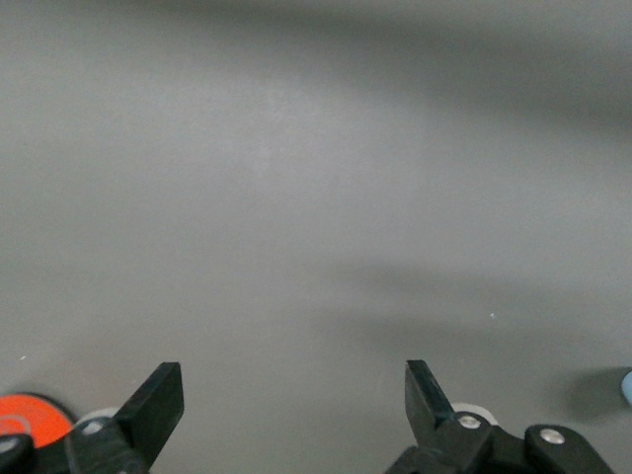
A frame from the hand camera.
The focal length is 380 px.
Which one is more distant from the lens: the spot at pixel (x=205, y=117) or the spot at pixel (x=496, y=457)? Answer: The spot at pixel (x=205, y=117)
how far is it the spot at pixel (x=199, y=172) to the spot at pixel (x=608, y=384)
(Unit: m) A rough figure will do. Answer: Roughly 0.65 meters
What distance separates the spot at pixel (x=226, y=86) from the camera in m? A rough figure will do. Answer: Roughly 0.52 meters
